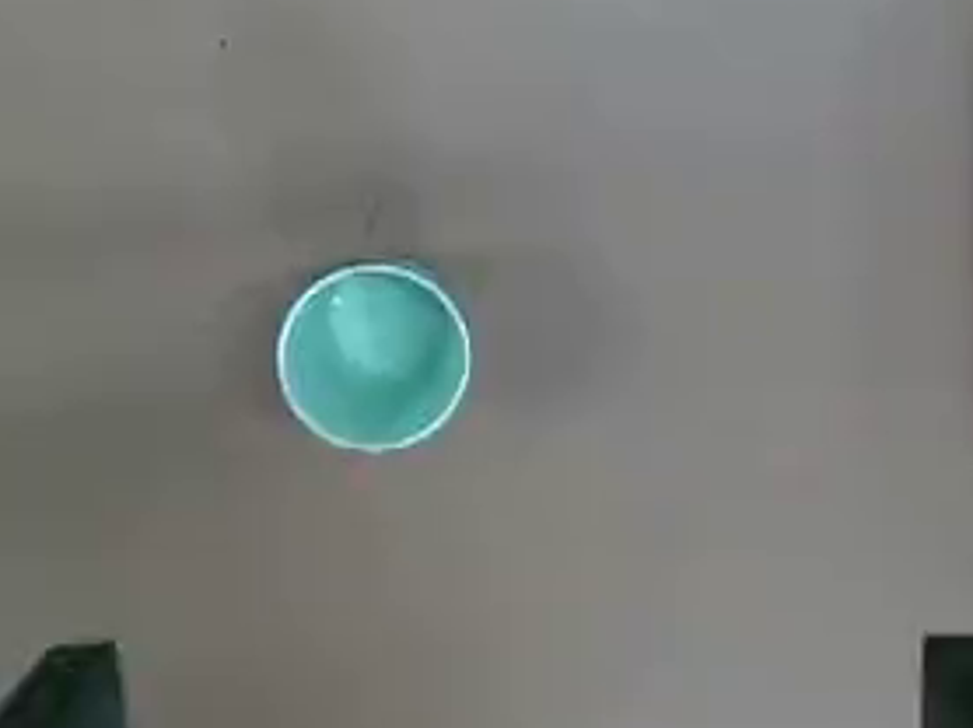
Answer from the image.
Could a parallel gripper set to 6 inches close around the cup located at 369,355? Answer yes or no.
yes

What's the range from the camera to the cup located at 369,355, in inches?
24

